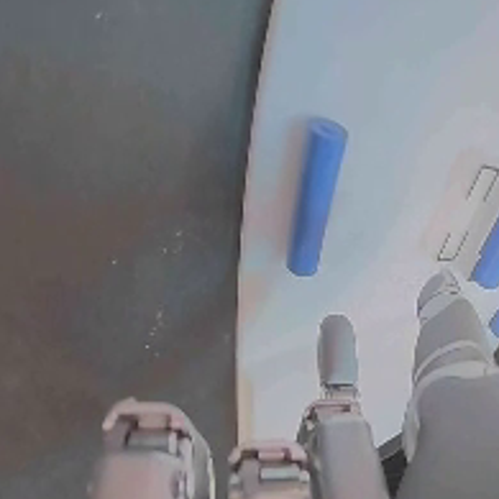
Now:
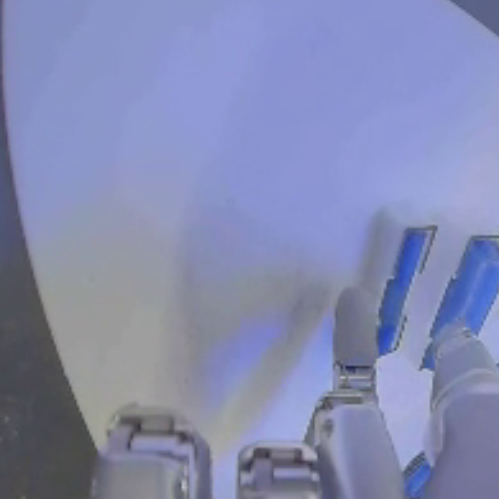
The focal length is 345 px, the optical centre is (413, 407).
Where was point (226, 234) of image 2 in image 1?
[380, 140]
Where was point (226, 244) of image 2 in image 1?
[378, 147]
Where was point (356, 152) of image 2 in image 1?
[463, 107]
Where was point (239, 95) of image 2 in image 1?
[411, 54]
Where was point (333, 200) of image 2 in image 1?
[443, 136]
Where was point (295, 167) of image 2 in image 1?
[428, 108]
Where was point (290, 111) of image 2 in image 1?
[434, 72]
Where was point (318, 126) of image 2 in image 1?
[446, 85]
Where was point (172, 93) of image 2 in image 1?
[378, 40]
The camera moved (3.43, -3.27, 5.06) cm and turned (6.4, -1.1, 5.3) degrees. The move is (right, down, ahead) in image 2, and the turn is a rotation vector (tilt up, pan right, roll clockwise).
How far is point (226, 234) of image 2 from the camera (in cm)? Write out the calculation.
Match in image 1: (380, 140)
Lens distortion: too large to triangulate
Estimated depth ≈ 8.4 cm
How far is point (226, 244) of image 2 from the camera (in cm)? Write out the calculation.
Match in image 1: (378, 147)
Lens distortion: too large to triangulate
Estimated depth ≈ 8.6 cm
